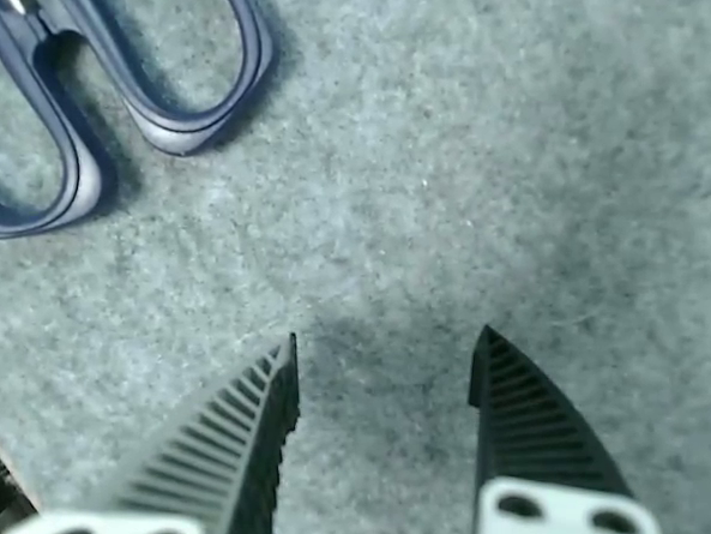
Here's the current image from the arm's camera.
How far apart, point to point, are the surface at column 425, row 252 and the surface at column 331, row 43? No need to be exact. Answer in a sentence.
The vector from the surface at column 425, row 252 to the surface at column 331, row 43 has a length of 5 cm.
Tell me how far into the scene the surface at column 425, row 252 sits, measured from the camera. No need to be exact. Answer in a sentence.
The estimated depth of the surface at column 425, row 252 from the camera is 12 cm.
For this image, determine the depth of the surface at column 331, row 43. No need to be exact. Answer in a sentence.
The estimated depth of the surface at column 331, row 43 from the camera is 11 cm.
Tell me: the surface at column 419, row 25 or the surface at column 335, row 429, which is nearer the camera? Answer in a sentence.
Comparing how far the surface at column 419, row 25 and the surface at column 335, row 429 are from the camera, the nearer is the surface at column 419, row 25.
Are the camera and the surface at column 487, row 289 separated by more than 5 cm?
yes
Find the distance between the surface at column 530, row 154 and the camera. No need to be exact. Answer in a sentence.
The distance between the lens and the surface at column 530, row 154 is 12 cm.
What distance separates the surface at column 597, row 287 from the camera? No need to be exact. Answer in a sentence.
Measured from the camera, the surface at column 597, row 287 is 12 cm away.
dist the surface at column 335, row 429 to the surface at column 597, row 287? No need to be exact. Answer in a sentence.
Between the surface at column 335, row 429 and the surface at column 597, row 287, the distance is 7 cm.
